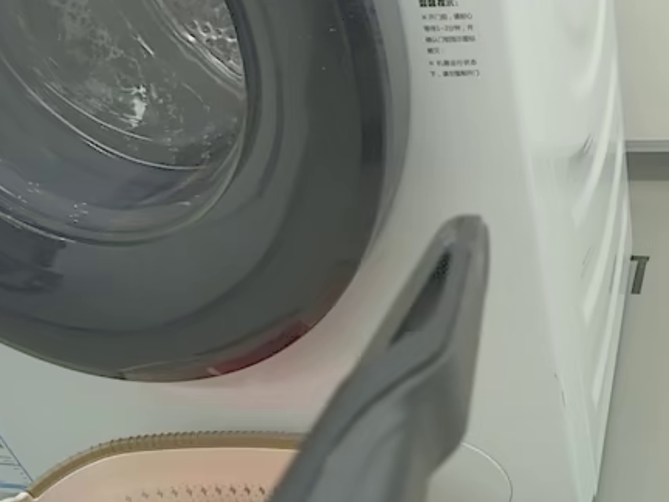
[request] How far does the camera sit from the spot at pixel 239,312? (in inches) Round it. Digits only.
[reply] 21
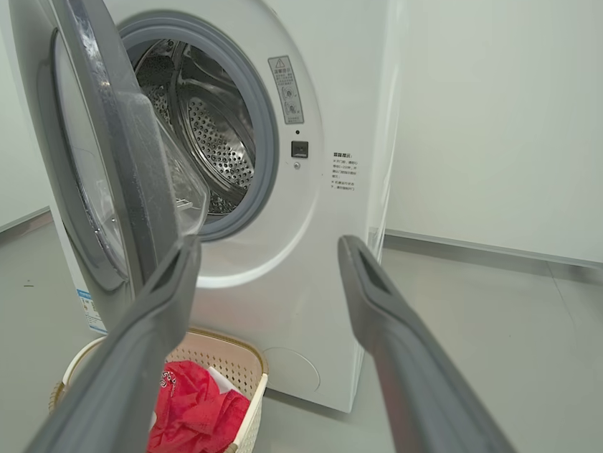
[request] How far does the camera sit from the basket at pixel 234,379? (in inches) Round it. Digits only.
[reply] 24
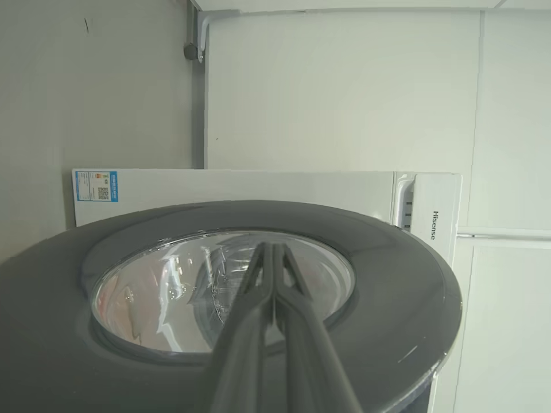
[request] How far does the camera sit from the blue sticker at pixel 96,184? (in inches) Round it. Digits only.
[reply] 23
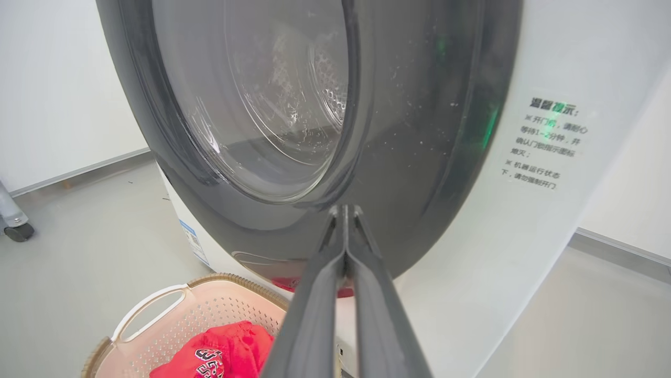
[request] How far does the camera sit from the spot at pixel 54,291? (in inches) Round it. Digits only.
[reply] 23
